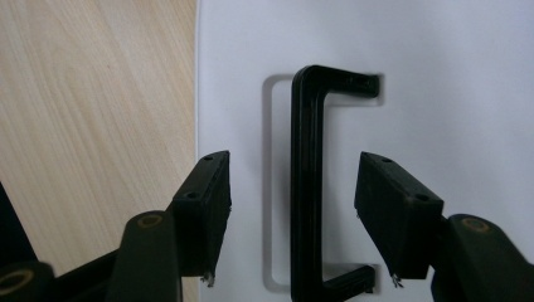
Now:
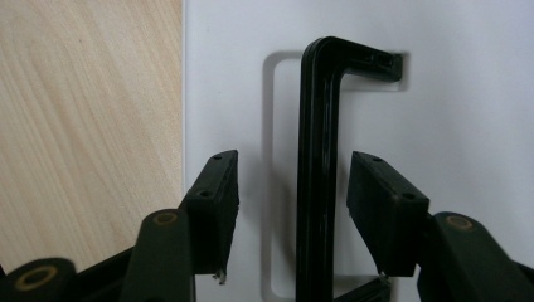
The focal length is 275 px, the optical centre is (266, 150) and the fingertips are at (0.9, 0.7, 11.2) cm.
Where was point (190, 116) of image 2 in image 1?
[202, 129]
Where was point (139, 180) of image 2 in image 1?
[157, 185]
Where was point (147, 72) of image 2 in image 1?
[165, 92]
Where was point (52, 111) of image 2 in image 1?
[84, 126]
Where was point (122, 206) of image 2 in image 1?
[143, 208]
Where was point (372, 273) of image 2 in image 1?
[360, 262]
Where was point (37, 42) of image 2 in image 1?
[73, 68]
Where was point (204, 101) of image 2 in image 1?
[213, 116]
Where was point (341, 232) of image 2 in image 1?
[327, 223]
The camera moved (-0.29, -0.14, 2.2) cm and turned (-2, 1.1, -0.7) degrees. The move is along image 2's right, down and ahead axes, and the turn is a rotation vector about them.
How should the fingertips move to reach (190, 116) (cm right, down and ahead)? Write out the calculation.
Same point in image 1: (202, 129)
Lens distortion: small
Corrected for the turn = (202, 129) rotated by (2, -1.1, 0.7) degrees = (197, 118)
Parallax in x = 197 - 190 = 7 px, too small to triangulate
Depth by eye ≈ 12.2 cm
Right of the camera = (x - centre x) * depth / focal length = (190 - 266) * 12.2 / 275 = -3.4 cm
Down from the camera = (y - centre y) * depth / focal length = (116 - 150) * 12.2 / 275 = -1.5 cm
From the fingertips = (right, down, depth) - fingertips = (-3.4, -1.5, 12.2) - (0.9, 0.7, 11.2) = (-4.3, -2.2, 1.0) cm
Between the fingers? no
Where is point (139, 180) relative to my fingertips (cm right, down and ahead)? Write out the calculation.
Same point in image 1: (157, 185)
Lens distortion: small
Corrected for the turn = (157, 185) rotated by (2, -1.1, 0.7) degrees = (151, 174)
Parallax in x = 151 - 139 = 12 px
Pixels from centre = 151 - 266 = -115 px
Depth = (focal length * move right - pixels from centre * move ahead) / parallax = (275 * (-0.29) - (-115) * 2.2) / 12 = (-79.75 - (-253)) / 12 = 173.25 / 12 = 14.4 cm
Right of the camera = (x - centre x) * depth / focal length = (139 - 266) * 14.4 / 275 = -6.7 cm
Down from the camera = (y - centre y) * depth / focal length = (180 - 150) * 14.4 / 275 = 1.6 cm
From the fingertips = (right, down, depth) - fingertips = (-6.7, 1.6, 14.4) - (0.9, 0.7, 11.2) = (-7.6, 0.9, 3.2) cm
Between the fingers? no
